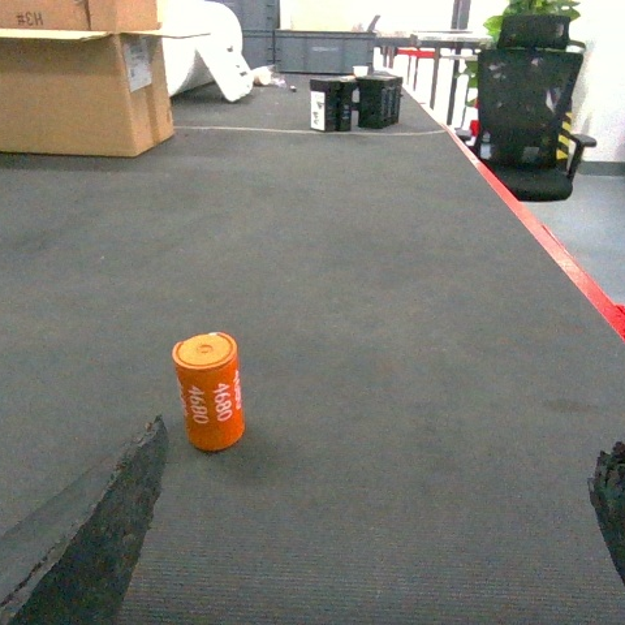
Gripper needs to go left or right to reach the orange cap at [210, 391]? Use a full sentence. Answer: The orange cap at [210, 391] is positioned to the gripper's left.
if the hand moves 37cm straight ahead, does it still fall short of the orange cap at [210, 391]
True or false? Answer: false
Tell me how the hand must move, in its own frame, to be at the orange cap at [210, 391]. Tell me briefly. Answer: You'd move 8.8cm left, 15.3cm down and 21.5cm forward.
